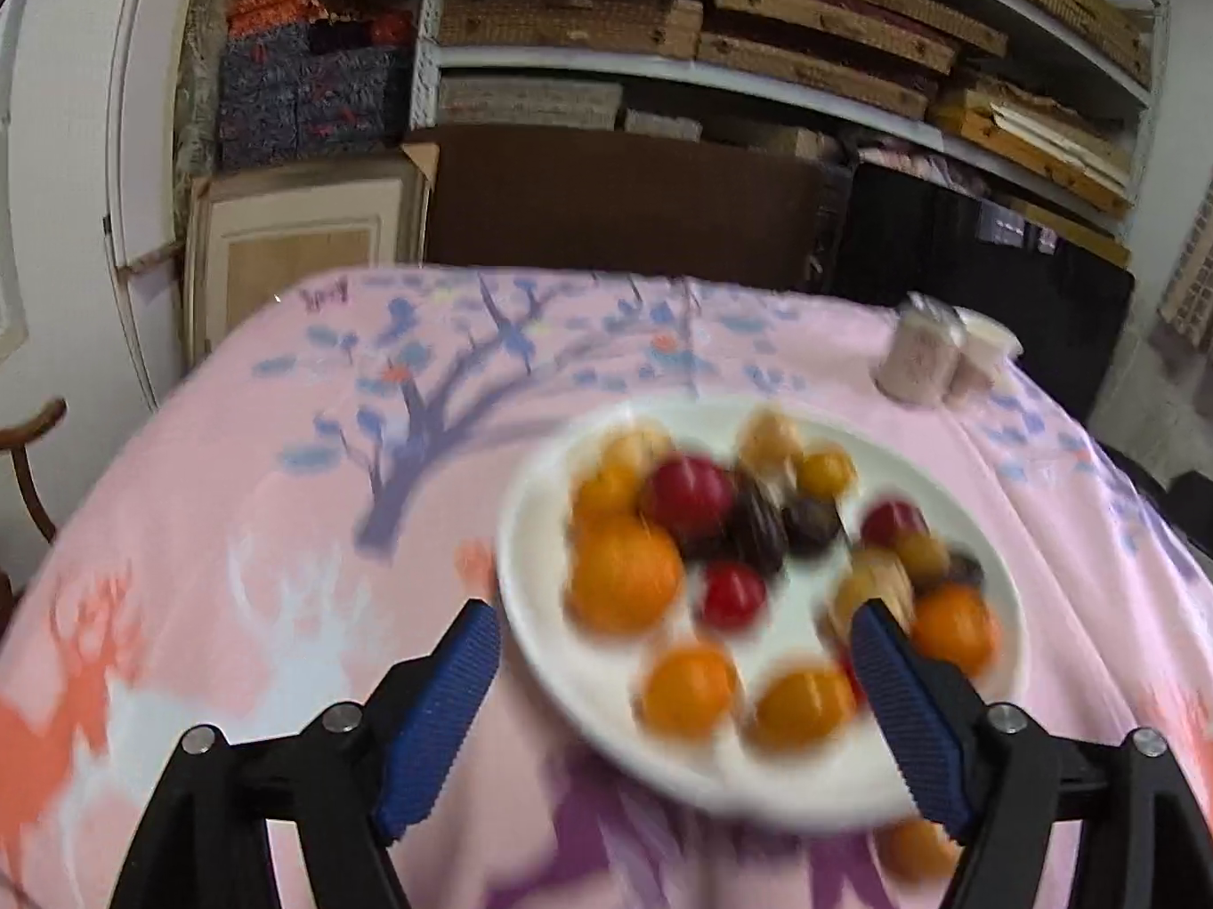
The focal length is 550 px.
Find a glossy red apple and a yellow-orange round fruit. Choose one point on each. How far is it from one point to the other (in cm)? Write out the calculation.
Glossy red apple: pixel (689, 494), depth: about 22.1 cm
Yellow-orange round fruit: pixel (625, 582), depth: about 20.4 cm
Offset in the image plane: about 4.1 cm
Depth offset = 22.1 - 20.4 = 1.7 cm
Distance = sqrt(offset in the image plane^2 + depth offset^2) = sqrt(4.1^2 + 1.7^2) = 4.4 cm
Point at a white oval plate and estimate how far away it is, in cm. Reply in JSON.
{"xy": [847, 783], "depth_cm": 17.6}
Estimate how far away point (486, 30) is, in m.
0.80
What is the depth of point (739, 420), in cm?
34.2
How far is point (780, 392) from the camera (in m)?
0.44
